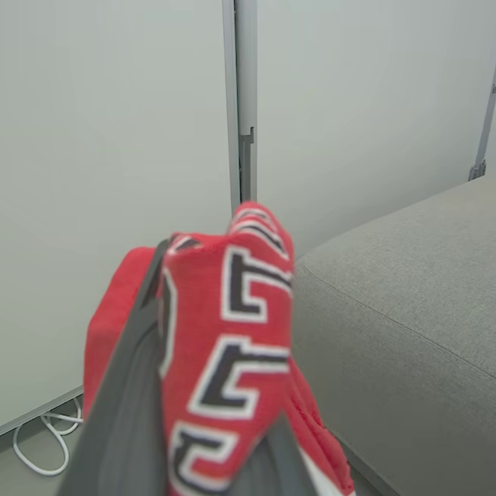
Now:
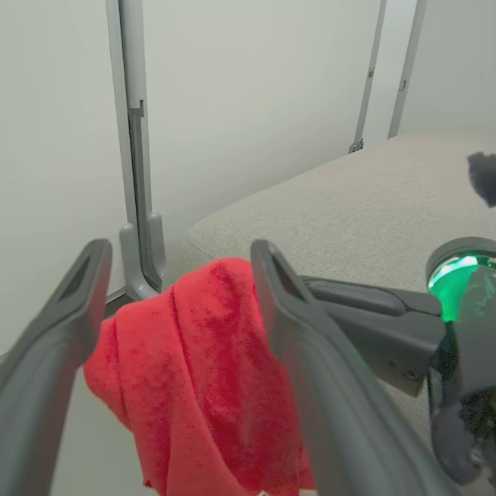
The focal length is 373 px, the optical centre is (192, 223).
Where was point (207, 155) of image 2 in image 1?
[314, 180]
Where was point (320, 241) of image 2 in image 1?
[461, 276]
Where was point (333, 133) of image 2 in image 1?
[448, 155]
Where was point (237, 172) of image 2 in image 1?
[344, 198]
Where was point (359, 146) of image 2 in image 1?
[481, 168]
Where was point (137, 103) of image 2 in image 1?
[248, 130]
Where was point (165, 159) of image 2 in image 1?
[273, 184]
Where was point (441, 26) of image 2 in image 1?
out of view
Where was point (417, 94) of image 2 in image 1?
out of view
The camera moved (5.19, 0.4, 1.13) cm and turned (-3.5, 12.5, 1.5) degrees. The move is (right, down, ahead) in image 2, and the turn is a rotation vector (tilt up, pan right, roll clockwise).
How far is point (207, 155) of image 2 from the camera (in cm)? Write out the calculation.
Match in image 1: (314, 180)
Lens distortion: small
Without the rotation = (314, 180) rotated by (3.5, -12.5, -1.5) degrees = (228, 157)
Disparity in x = 228 - 207 = 21 px
Pixels from centre = 228 - 192 = 36 px
Depth = (focal length × move right - pixels from centre × move ahead) / disparity = (373 × 5.19 - 36 × 1.13) / 21 = (1935.87 - 40.68) / 21 = 1895.19 / 21 = 90.2 cm
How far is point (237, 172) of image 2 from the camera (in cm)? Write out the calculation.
Match in image 1: (344, 198)
Lens distortion: small
Without the rotation = (344, 198) rotated by (3.5, -12.5, -1.5) degrees = (255, 174)
Disparity in x = 255 - 237 = 18 px
Pixels from centre = 255 - 192 = 63 px
Depth = (focal length × move right - pixels from centre × move ahead) / disparity = (373 × 5.19 - 63 × 1.13) / 18 = (1935.87 - 71.19) / 18 = 1864.68 / 18 = 103.6 cm
